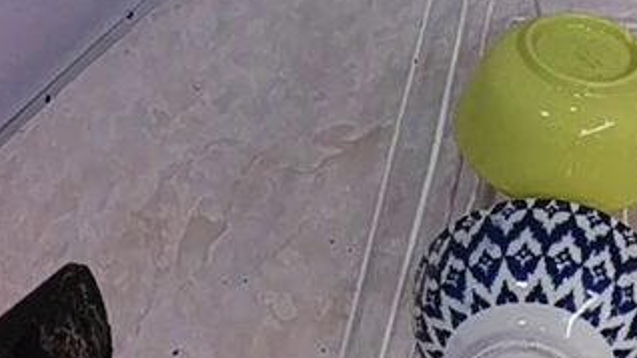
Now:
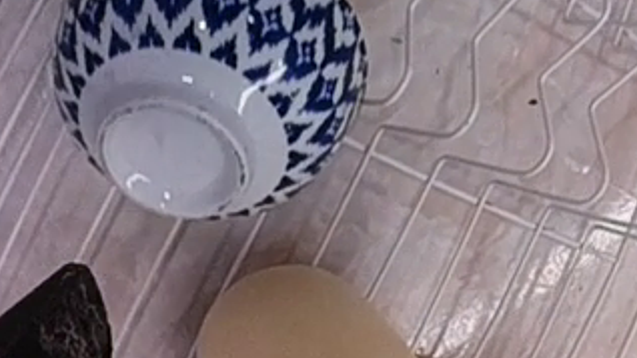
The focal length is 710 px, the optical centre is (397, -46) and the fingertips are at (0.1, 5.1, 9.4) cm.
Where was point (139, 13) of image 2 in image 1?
[465, 290]
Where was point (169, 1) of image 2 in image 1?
[483, 273]
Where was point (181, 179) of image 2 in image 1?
out of view
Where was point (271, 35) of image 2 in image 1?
[566, 270]
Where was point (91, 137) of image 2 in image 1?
out of view
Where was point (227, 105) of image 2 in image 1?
[555, 333]
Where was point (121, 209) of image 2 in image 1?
out of view
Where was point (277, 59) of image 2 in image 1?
[577, 285]
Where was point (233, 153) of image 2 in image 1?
out of view
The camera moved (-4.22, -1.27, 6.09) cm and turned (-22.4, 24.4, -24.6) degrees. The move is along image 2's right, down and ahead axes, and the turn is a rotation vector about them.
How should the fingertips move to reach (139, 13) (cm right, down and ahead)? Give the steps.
Match in image 1: (465, 290)
Lens distortion: too large to triangulate
Depth by eye ≈ 20.0 cm
Right of the camera ≈ -7.6 cm
Down from the camera ≈ 1.7 cm
Offset = (right, down, depth) - fingertips = (-7.6, 1.7, 20.0) - (0.1, 5.1, 9.4) = (-7.7, -3.4, 10.6) cm
Between the fingers? no
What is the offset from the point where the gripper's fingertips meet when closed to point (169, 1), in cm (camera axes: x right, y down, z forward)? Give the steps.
Match in image 1: (483, 273)
Lens distortion: too large to triangulate
Depth by eye ≈ 20.1 cm
Right of the camera ≈ -6.7 cm
Down from the camera ≈ 1.4 cm
Offset = (right, down, depth) - fingertips = (-6.7, 1.4, 20.1) - (0.1, 5.1, 9.4) = (-6.8, -3.7, 10.7) cm
Between the fingers? no
